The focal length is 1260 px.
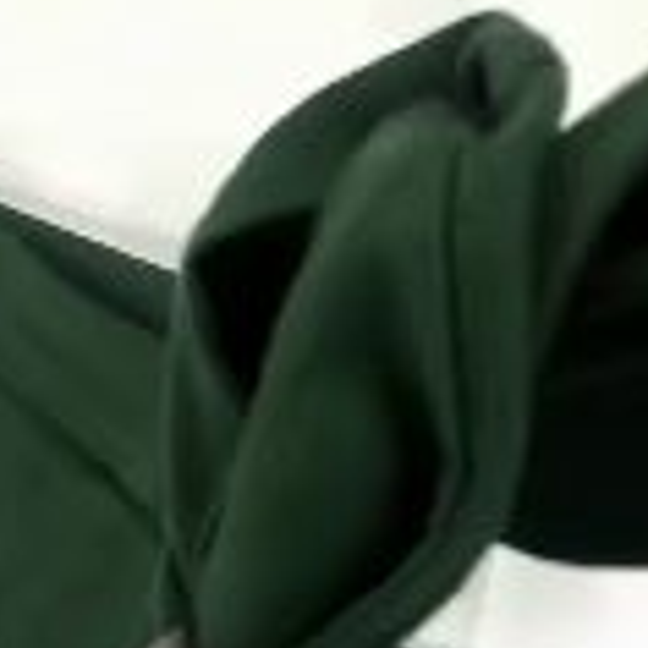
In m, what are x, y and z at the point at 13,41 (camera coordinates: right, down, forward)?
(-0.121, -0.110, 0.491)

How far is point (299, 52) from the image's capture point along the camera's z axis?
44.5cm

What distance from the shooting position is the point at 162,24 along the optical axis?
467 mm

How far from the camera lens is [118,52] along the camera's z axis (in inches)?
18.56

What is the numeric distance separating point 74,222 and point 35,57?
0.228 ft

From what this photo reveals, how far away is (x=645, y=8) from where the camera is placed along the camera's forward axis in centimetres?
39.7

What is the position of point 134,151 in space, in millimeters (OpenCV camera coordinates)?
(-69, -63, 459)

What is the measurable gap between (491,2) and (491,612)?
0.642 feet

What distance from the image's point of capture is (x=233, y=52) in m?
0.454

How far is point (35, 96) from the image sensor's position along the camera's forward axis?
0.480 m

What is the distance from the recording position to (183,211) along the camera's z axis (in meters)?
0.448

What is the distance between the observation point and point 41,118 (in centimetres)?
47.7

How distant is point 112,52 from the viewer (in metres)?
0.472

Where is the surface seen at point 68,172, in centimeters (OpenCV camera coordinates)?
(-9.5, -5.6, 46.9)
